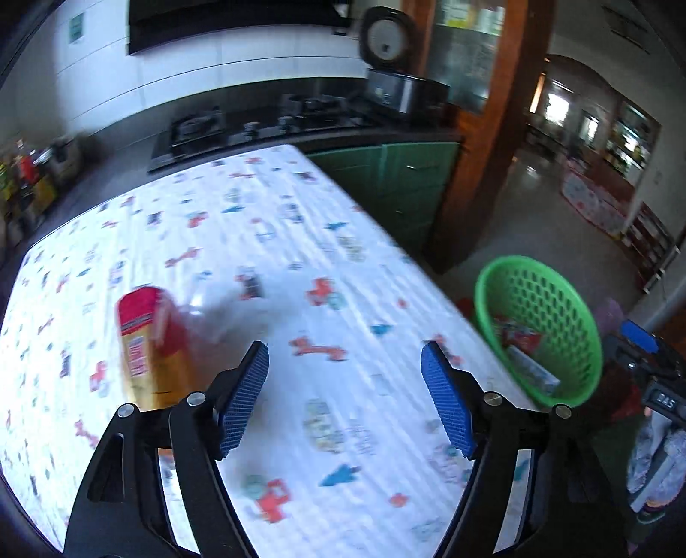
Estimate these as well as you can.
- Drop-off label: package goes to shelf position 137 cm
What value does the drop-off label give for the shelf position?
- 137 cm
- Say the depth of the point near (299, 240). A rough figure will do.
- Approx. 340mm.
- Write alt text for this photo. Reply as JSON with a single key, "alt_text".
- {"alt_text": "A gripper with two blue-padded fingers over a patterned white cloth in a kitchen, with a red and yellow package and a green basket nearby."}
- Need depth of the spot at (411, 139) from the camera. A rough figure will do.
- Approx. 799mm.
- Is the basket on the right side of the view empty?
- No, there are items in it.
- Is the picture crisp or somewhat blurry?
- Somewhat blurry
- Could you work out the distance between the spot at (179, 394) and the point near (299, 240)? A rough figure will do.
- Approx. 240mm.
